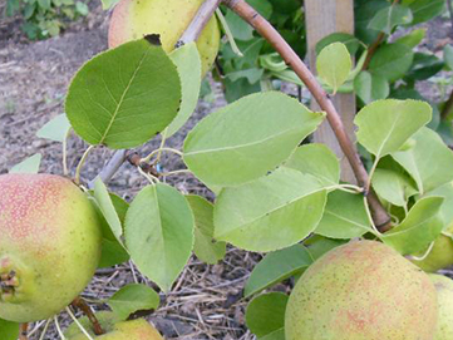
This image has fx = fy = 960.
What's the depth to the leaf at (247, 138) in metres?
approximately 0.434 meters
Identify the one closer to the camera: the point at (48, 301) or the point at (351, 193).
the point at (48, 301)
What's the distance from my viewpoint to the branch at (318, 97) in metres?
approximately 0.521 meters
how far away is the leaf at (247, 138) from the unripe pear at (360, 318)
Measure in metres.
approximately 0.119 meters
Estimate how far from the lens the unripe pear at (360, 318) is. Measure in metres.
approximately 0.491 meters
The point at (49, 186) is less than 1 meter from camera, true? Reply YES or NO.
YES
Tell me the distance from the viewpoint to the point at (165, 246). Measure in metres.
approximately 0.441 meters
